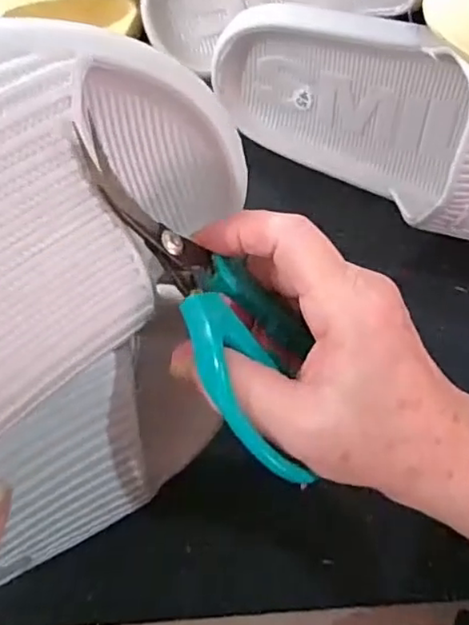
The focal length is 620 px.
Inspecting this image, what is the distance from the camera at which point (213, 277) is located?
24.4 cm

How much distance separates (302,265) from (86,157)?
0.268 feet

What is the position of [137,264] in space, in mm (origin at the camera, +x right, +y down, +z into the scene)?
(-34, -18, 229)

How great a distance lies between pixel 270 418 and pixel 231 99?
22.1cm

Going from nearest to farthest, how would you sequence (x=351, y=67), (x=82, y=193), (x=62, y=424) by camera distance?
(x=82, y=193) → (x=62, y=424) → (x=351, y=67)

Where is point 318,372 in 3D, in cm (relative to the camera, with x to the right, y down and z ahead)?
(3.1, 2.1, 22.6)

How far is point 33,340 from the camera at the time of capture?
211mm

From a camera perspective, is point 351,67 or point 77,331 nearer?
point 77,331

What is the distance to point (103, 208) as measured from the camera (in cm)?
21.6

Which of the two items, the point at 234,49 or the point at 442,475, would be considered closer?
the point at 442,475

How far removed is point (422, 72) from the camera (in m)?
0.30

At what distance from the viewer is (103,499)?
0.28 metres

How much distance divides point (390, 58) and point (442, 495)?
8.64 inches

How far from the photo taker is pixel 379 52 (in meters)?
0.31

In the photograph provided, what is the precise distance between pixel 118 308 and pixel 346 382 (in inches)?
3.34

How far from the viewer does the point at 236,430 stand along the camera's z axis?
0.730 ft

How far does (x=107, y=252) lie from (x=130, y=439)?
0.300 feet

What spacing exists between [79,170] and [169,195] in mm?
46

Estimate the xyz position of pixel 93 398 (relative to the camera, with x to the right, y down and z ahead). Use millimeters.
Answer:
(-53, 32, 260)

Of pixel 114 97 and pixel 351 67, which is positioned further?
pixel 351 67

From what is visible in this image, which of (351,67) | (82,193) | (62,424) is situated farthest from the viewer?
(351,67)

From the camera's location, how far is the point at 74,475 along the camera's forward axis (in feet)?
0.87

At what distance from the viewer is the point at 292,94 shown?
353 mm
